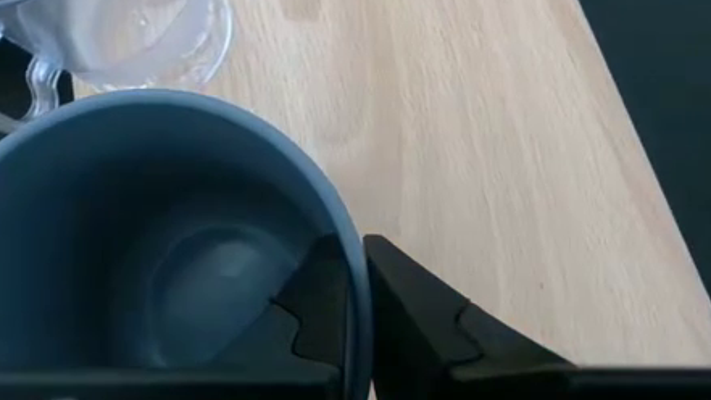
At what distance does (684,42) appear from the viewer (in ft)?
0.74

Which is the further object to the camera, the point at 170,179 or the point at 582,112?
the point at 582,112

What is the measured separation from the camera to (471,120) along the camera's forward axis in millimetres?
200

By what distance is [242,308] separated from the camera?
148mm

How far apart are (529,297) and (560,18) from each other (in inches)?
4.20

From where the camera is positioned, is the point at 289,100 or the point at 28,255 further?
the point at 289,100

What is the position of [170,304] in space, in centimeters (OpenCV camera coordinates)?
(-5.4, 3.0, 14.8)

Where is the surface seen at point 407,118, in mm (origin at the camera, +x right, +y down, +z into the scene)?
(19, -31, 201)

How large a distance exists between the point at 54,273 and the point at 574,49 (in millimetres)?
192

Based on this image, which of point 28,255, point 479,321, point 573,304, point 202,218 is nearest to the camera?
point 479,321

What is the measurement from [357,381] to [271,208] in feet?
0.24

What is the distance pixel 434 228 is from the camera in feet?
0.64

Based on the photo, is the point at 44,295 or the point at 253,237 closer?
the point at 44,295

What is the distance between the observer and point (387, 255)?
95 mm

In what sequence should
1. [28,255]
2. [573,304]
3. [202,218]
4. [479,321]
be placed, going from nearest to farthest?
[479,321]
[28,255]
[202,218]
[573,304]

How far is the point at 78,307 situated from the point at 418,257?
113 millimetres

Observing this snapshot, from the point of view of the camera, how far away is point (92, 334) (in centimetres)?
13.4

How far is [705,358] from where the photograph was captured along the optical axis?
186 mm

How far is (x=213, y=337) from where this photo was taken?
0.15 meters

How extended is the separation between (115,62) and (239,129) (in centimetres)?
13.2

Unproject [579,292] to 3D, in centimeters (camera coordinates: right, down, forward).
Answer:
(7.6, 3.1, 18.9)

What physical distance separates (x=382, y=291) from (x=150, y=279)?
3.59 inches

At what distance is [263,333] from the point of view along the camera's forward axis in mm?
65
